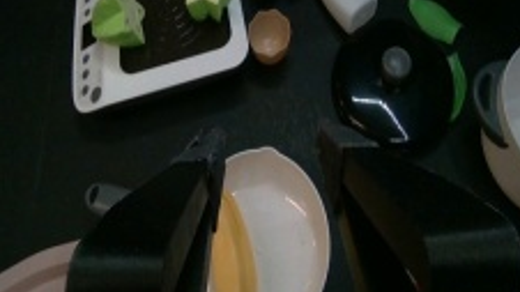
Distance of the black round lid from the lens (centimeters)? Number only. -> 32.1
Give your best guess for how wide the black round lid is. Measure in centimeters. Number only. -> 10.7
